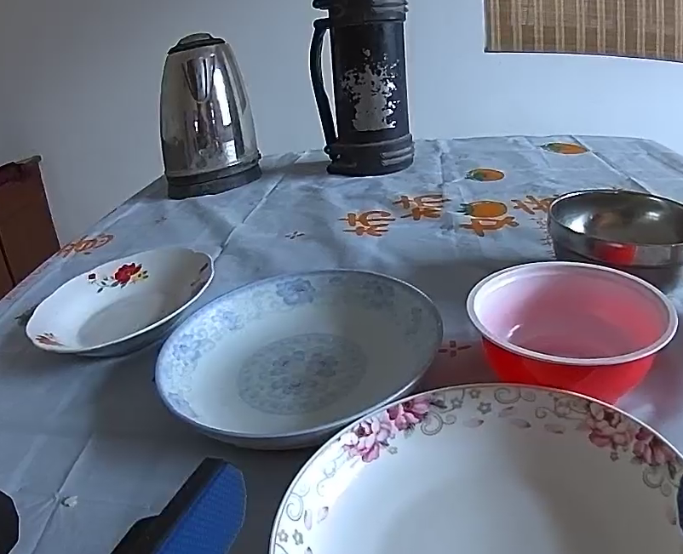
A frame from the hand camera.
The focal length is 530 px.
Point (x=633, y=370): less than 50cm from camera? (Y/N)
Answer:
Y
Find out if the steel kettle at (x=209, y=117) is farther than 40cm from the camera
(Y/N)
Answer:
Y
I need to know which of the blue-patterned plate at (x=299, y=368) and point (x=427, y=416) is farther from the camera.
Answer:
The blue-patterned plate at (x=299, y=368) is further.
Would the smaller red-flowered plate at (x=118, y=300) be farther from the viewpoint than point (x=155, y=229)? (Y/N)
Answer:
N
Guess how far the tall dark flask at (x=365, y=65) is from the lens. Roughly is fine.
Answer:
Depth: 69cm.
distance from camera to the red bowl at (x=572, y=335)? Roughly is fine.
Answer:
31cm, roughly.
